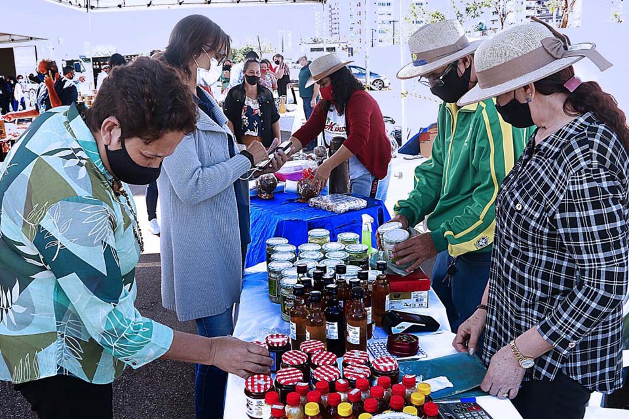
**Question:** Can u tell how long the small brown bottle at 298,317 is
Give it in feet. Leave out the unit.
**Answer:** 0.6

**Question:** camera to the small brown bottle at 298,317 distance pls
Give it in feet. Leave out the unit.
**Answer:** 6.7

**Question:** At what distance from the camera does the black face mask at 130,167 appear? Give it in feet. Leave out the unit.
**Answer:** 6.0

